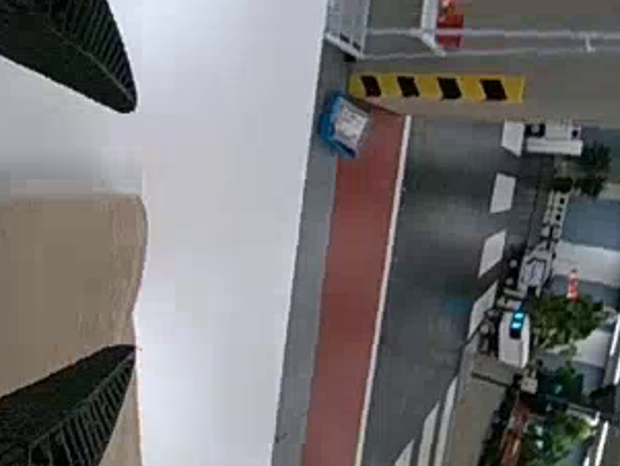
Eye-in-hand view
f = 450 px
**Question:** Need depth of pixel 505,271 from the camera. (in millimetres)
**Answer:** 8531 millimetres

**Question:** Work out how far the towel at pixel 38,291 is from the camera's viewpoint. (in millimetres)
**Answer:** 275 millimetres

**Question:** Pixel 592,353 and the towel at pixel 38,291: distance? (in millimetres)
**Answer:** 13200 millimetres

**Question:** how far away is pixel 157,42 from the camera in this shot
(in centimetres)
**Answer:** 31.8 centimetres

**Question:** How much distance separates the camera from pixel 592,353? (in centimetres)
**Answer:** 1094.7 centimetres

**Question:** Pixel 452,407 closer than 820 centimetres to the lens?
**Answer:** Yes

